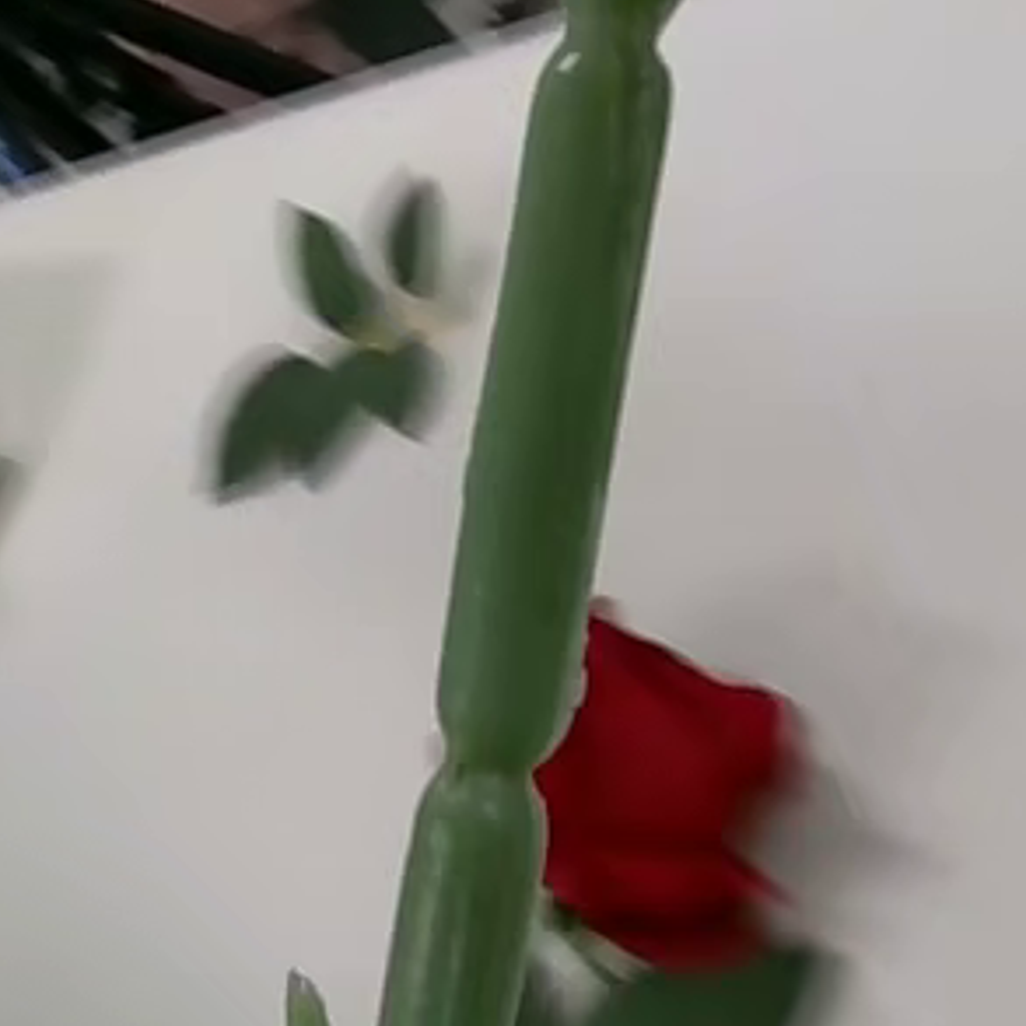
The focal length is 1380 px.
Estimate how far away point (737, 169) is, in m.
0.435
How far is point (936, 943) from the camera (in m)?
0.291
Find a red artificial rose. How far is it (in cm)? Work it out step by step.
Location: (653, 793)
Edges: (620, 947), (712, 679)
Size in the image = √((712 - 620)² + (947 - 679)²) = 283 px
True size ≈ 6.2 cm
Depth = focal length · true size / size in the image = 1380 · 6.2 / 283 = 30.2 cm
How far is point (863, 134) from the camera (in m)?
0.404
